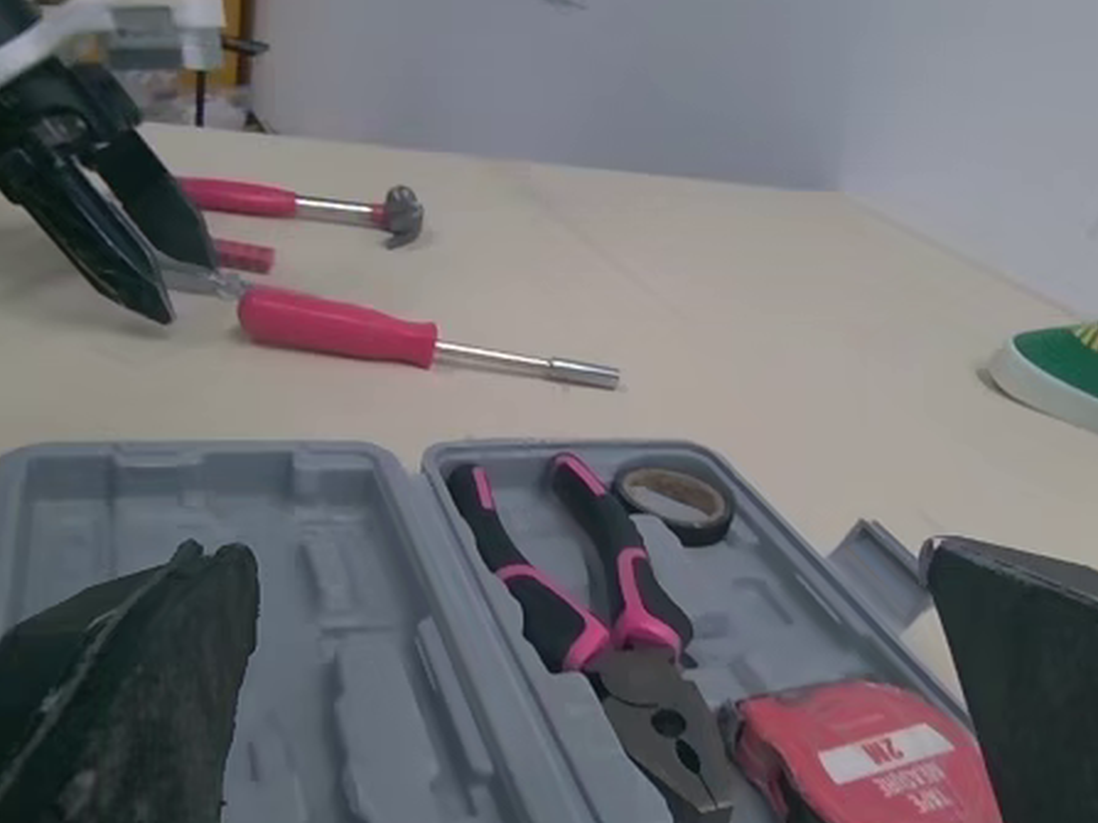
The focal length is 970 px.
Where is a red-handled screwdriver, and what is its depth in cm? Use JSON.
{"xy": [281, 318], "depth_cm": 41.2}
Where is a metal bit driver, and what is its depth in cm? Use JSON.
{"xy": [659, 713], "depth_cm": 25.0}
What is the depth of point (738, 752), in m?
0.25
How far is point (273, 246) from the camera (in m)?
0.52
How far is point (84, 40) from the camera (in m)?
0.38
